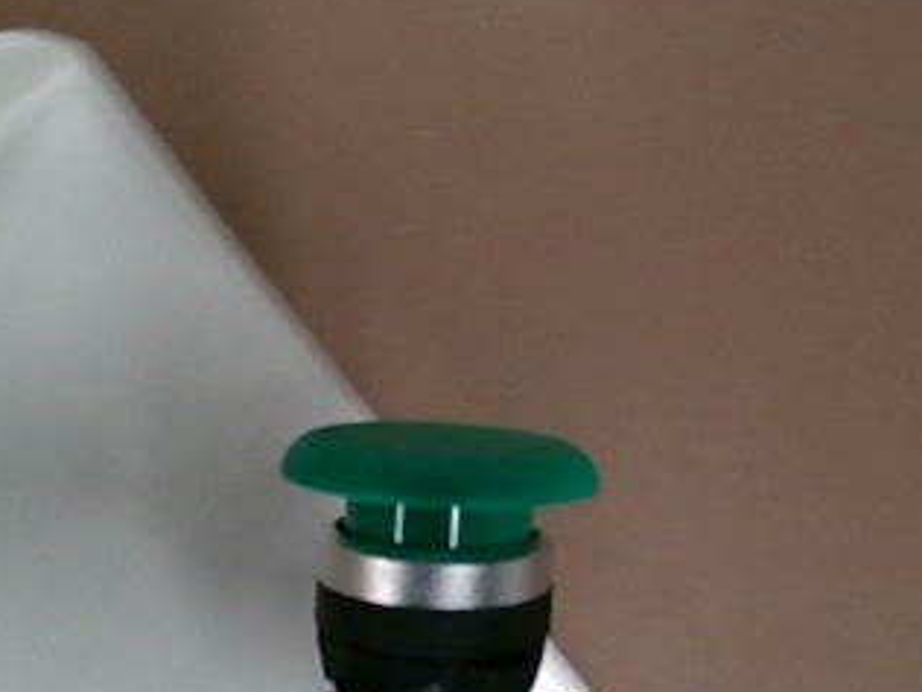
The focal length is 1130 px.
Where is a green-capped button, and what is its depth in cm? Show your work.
Pixel: (430, 486)
Opposite edges: (319, 490), (593, 490)
Size in pixels = 593 - 319 = 274 px
Real size ~ 3.7 cm
Depth = focal length * real size / size in pixels = 1130 * 3.7 / 274 = 15.3 cm
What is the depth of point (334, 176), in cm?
33.8
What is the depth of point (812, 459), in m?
0.35
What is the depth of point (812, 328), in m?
0.35
